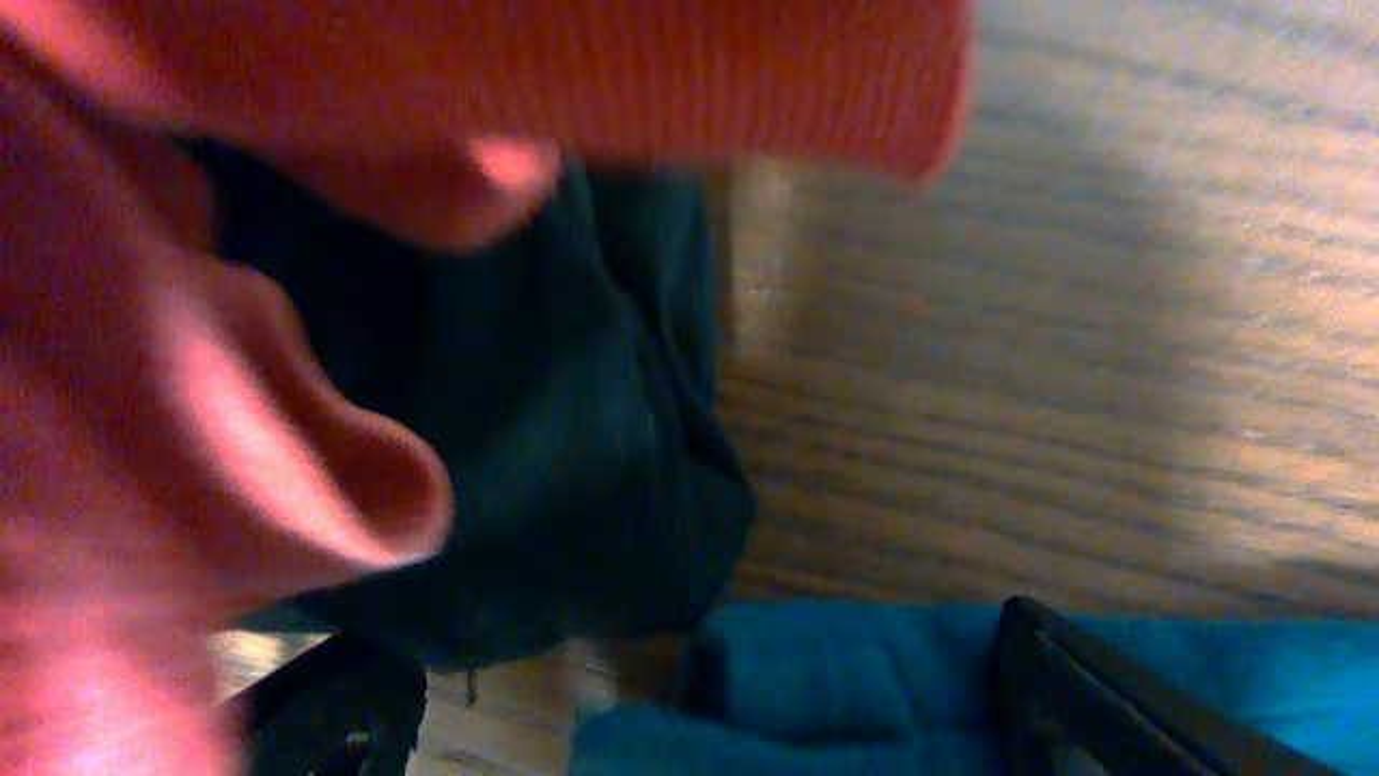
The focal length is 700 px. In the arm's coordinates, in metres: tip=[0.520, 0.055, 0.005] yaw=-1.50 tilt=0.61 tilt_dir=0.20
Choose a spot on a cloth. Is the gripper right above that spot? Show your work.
Cloth: at (834, 688)
Spot straight below the gripper: (687, 637)
Error right in the image ≈ 0.020 m
Error up in the image ≈ -0.007 m
Image right, in the arm's axes = (cos(yaw), sin(yaw)) = (cos(-1.50), sin(-1.50)) = (0.071, -0.997)
Image up, in the arm's axes = (-sin(yaw), cos(yaw)) = (0.997, 0.071)
Move = error right × image right + error up × image up = 0.020 × (0.071, -0.997) + (-0.007) × (0.997, 0.071) = (-0.006, -0.020) m
New position = tip + move = (0.520, 0.055) + (-0.006, -0.020) = (0.514, 0.035) m
Length of the move = √((-0.006)² + (-0.020)²) = 0.021 m
Lined up (within 0.02 m)? 0.021 ≥ 0.02, so no
